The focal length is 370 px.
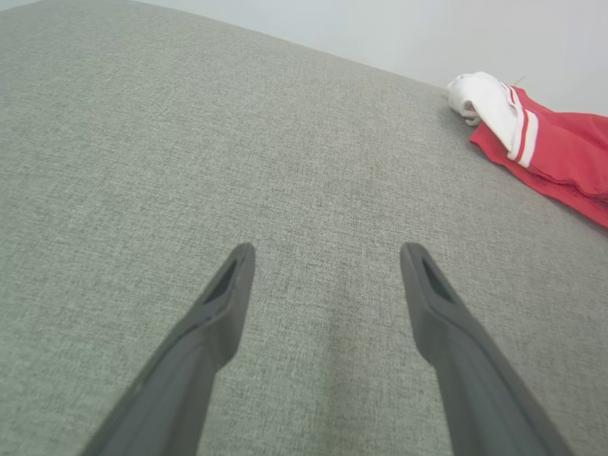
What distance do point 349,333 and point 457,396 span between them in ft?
0.27

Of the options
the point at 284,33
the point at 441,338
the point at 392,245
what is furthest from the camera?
the point at 284,33

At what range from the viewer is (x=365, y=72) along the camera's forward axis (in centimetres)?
35.1

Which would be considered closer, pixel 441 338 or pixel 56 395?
pixel 441 338

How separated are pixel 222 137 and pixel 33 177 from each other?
0.10 metres

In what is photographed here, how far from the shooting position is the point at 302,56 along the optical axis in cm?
34.9

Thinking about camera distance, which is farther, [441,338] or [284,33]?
[284,33]

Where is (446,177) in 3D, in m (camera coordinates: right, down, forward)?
(0.094, -0.033, 0.231)

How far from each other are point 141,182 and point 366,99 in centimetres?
19.3

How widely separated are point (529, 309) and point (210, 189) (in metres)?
0.17

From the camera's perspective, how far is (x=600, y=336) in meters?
0.17

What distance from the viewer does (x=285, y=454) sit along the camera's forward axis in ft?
0.39

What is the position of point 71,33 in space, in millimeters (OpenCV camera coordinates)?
(-181, -152, 288)

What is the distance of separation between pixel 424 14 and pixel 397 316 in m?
0.51

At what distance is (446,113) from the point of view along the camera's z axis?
1.024 feet

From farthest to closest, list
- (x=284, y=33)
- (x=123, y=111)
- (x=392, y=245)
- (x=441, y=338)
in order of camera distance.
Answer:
(x=284, y=33), (x=123, y=111), (x=392, y=245), (x=441, y=338)

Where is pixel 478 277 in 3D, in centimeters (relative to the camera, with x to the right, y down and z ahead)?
(9.1, 2.5, 17.9)

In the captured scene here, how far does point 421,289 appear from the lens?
8.5 cm

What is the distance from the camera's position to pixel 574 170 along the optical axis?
0.24 m

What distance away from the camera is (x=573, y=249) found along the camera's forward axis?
0.679 feet

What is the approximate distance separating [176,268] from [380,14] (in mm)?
515

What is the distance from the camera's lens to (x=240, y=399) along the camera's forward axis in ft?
0.42

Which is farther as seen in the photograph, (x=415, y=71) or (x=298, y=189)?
(x=415, y=71)
